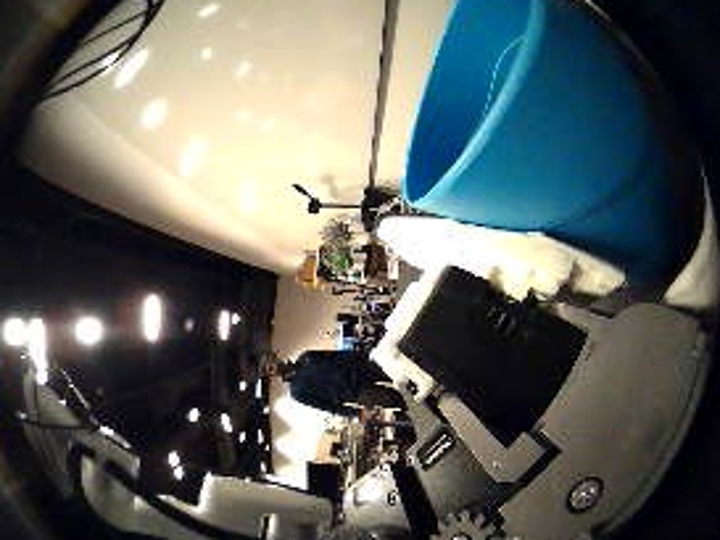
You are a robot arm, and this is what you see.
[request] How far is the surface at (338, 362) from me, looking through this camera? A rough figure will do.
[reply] About 1.85 m from the camera.
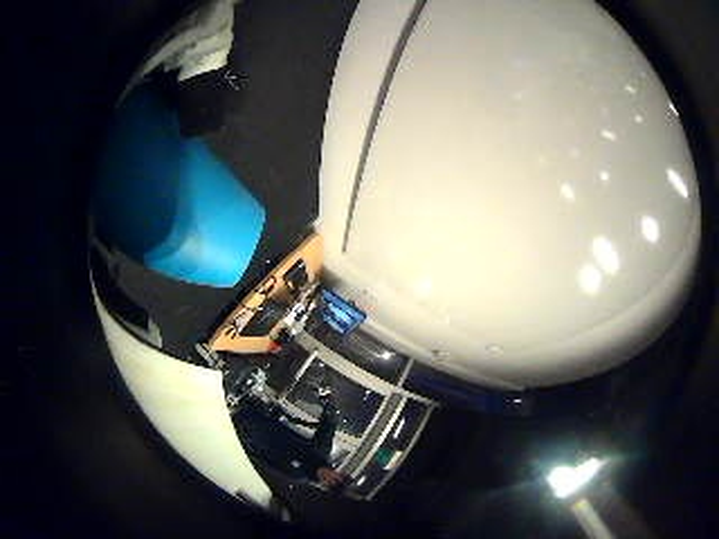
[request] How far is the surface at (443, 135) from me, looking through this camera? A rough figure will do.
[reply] About 0.36 m from the camera.
